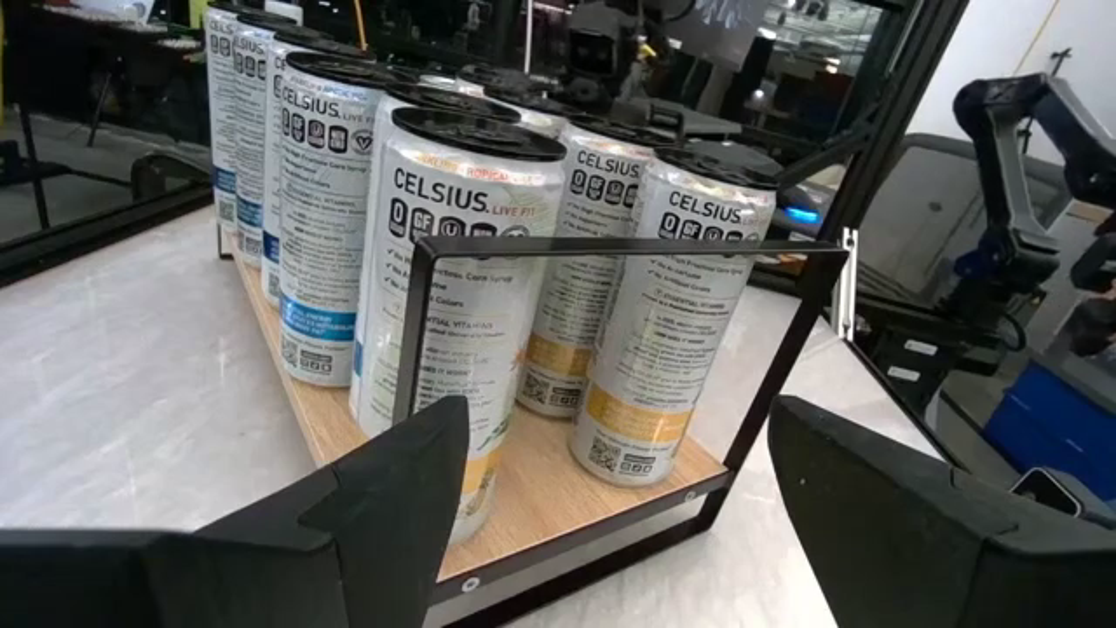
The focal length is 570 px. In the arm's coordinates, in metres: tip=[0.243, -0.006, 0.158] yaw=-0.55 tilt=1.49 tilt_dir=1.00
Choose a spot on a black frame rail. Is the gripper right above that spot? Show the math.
Black frame rail: pixel (440, 246)
Where the gripper would land: below the image
Gap right in the image ≈ -0.045 m
Gap up in the image ≈ 0.046 m
Image right, in the arm's axes = (cos(yaw), sin(yaw)) = (cos(-0.55), sin(-0.55)) = (0.853, -0.523)
Image up, in the arm's axes = (-sin(yaw), cos(yaw)) = (0.523, 0.853)
Move = gap right × image right + gap up × image up = -0.045 × (0.853, -0.523) + 0.046 × (0.523, 0.853) = (-0.014, 0.063) m
Target = tip + move = (0.243, -0.006) + (-0.014, 0.063) = (0.229, 0.057) m
Length of the move = √((-0.014)² + 0.063²) = 0.065 m
Lined up (within 0.02 m)? 0.065 ≥ 0.02, so no
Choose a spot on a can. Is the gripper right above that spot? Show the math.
Can: pixel (707, 199)
Where the gripper would land: below the image
Gap right in the image ≈ 0.039 m
Gap up in the image ≈ 0.122 m
Image right, in the arm's axes = (cos(yaw), sin(yaw)) = (cos(-0.55), sin(-0.55)) = (0.853, -0.523)
Image up, in the arm's axes = (-sin(yaw), cos(yaw)) = (0.523, 0.853)
Move = gap right × image right + gap up × image up = 0.039 × (0.853, -0.523) + 0.122 × (0.523, 0.853) = (0.097, 0.084) m
Target = tip + move = (0.243, -0.006) + (0.097, 0.084) = (0.340, 0.078) m
Length of the move = √(0.097² + 0.084²) = 0.128 m
Lined up (within 0.02 m)? 0.128 ≥ 0.02, so no
